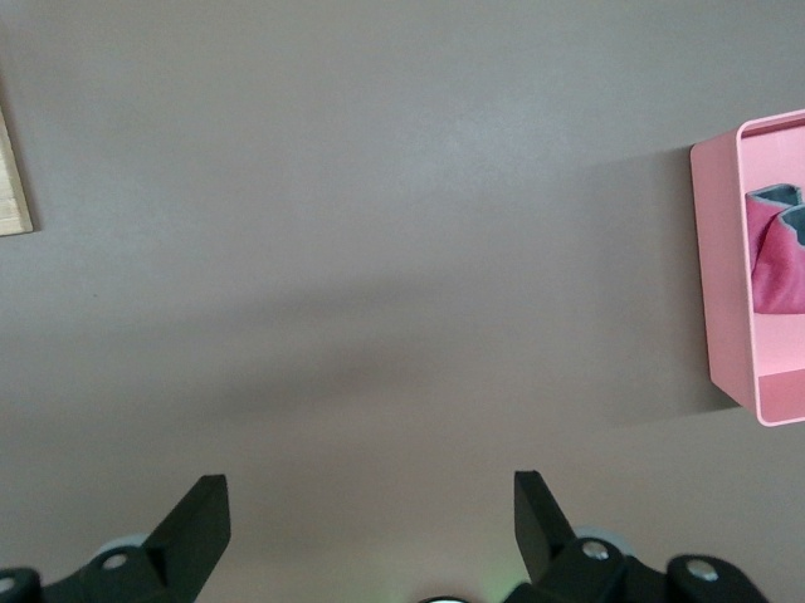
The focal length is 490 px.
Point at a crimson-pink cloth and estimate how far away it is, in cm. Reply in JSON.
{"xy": [775, 210], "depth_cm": 55.6}
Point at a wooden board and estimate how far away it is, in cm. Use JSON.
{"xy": [15, 220], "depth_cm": 58.5}
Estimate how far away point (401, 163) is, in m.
0.577
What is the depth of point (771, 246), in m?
0.556
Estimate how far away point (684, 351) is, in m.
0.611
